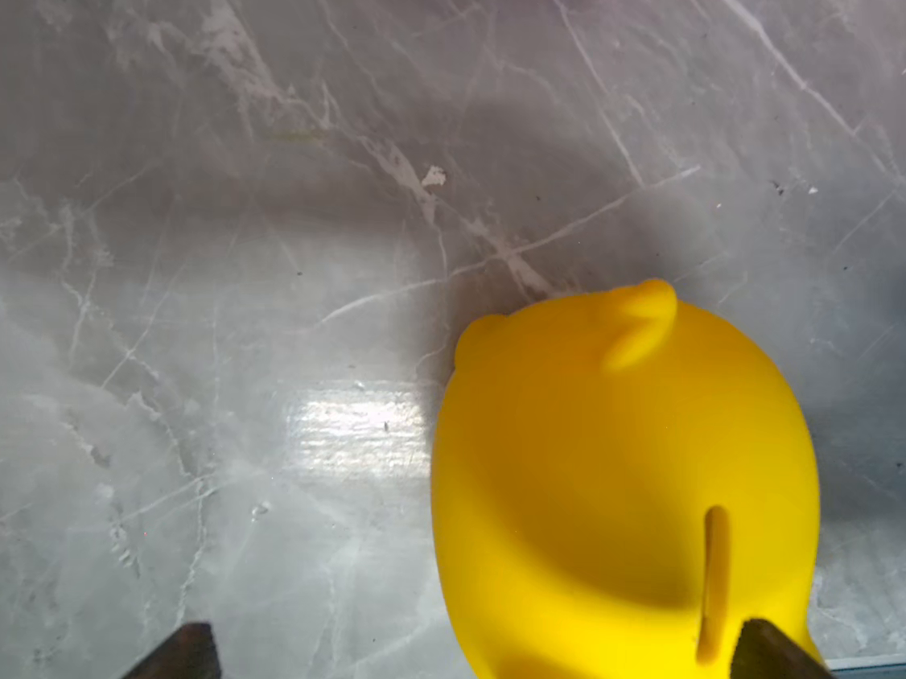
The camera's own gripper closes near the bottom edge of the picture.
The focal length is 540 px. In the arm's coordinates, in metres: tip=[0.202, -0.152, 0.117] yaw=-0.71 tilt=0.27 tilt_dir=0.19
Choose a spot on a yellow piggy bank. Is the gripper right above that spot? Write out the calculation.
Yellow piggy bank: at (618, 524)
Where the gripper would land: (460, 557)
Error right in the image ~ 0.029 m
Error up in the image ~ 0.015 m
Image right, in the arm's axes = (cos(yaw), sin(yaw)) = (cos(-0.71), sin(-0.71)) = (0.758, -0.652)
Image up, in the arm's axes = (-sin(yaw), cos(yaw)) = (0.652, 0.758)
Move = error right * image right + error up * image up = 0.029 * (0.758, -0.652) + 0.015 * (0.652, 0.758) = (0.032, -0.008) m
New position = tip + move = (0.202, -0.152) + (0.032, -0.008) = (0.234, -0.160) m
Length of the move = sqrt(0.032**2 + (-0.008)**2) = 0.033 m
Lined up (within 0.02 m)? 0.033 >= 0.02, so no
